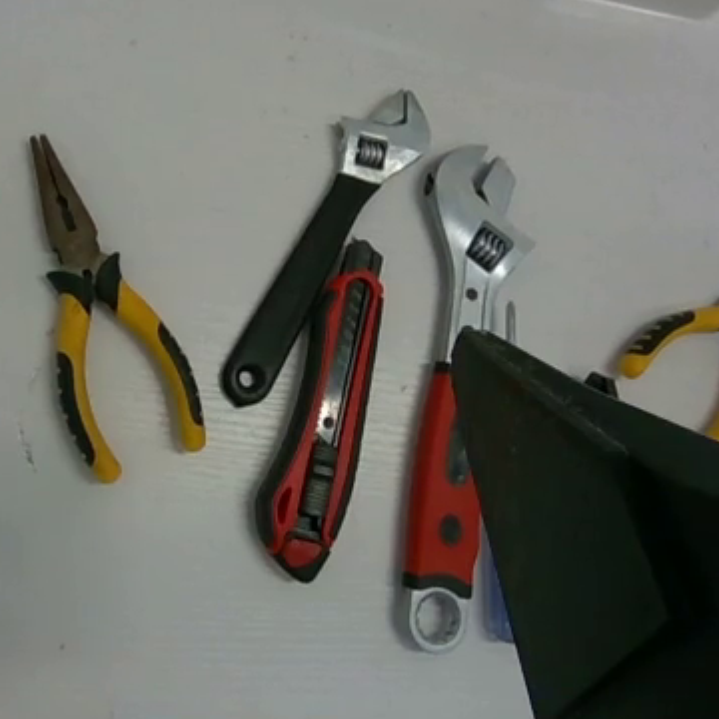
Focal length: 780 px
**Question:** To push the red-handled wrench located at (470, 190) away from the gripper, which side of it should your hand go on, left or right, as seen from the camera?
A) left
B) right
**Answer:** A)

**Question:** Nudging the red-handled wrench located at (470, 190) so it sits nearer the image's vertical centre line means moving it which way, left or right?
A) right
B) left
**Answer:** B)

